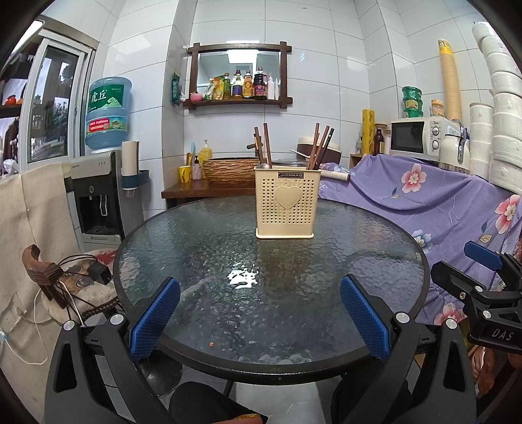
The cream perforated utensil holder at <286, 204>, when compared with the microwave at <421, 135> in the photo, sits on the left.
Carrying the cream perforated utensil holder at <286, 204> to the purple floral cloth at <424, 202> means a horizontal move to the right in the frame.
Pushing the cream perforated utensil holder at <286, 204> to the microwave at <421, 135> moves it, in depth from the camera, farther
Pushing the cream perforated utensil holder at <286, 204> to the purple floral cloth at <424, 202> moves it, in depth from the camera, farther
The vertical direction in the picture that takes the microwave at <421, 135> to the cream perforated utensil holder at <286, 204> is down.
